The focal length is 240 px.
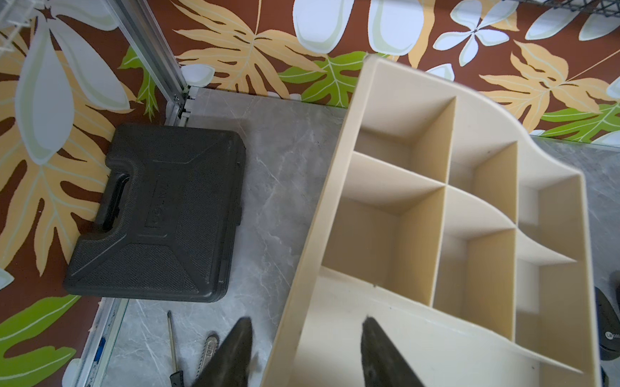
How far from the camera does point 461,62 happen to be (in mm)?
386

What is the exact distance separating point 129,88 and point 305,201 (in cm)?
32.7

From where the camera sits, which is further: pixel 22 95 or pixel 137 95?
pixel 137 95

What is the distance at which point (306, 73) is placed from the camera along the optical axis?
1.428 ft

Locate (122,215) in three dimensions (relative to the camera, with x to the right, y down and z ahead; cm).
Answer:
(-24.6, 2.7, 30.9)

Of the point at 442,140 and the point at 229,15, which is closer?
the point at 442,140

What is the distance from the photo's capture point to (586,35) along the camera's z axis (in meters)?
0.33

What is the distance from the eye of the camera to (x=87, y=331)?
0.34 m

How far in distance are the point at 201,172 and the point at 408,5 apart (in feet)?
1.15

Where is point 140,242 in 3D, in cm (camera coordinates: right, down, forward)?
(-21.6, 5.9, 30.0)

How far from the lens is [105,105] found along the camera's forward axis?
33.7cm

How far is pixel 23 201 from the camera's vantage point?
0.25 metres

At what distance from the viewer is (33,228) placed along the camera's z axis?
25.8cm

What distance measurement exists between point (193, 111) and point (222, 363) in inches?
18.25

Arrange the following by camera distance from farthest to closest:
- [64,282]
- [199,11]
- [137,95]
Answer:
[137,95] → [199,11] → [64,282]

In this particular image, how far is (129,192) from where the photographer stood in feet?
1.05

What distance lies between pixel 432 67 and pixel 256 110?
31.1 centimetres

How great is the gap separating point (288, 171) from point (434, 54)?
0.29 meters

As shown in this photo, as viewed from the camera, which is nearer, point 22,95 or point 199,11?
point 22,95

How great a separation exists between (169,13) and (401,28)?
345 millimetres

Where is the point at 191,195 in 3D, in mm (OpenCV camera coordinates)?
(-163, 4, 326)

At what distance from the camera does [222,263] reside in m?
0.31

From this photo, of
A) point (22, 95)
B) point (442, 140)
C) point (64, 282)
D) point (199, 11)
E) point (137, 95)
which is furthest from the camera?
point (137, 95)
